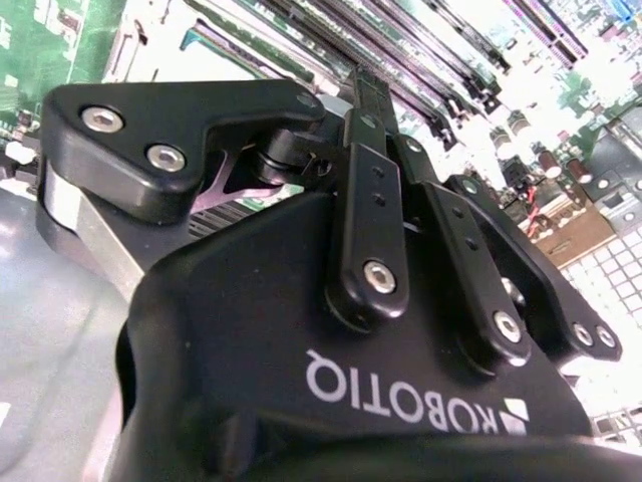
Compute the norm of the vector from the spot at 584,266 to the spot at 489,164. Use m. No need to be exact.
0.06 m
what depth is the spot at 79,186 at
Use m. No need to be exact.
0.07 m
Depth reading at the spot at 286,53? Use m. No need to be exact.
0.15 m
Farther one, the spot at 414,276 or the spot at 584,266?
The spot at 584,266
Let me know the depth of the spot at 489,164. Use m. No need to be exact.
0.19 m
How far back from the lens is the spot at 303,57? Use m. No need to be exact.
0.15 m
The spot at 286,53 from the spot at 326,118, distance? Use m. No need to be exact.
0.05 m
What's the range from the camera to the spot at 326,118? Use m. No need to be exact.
0.11 m
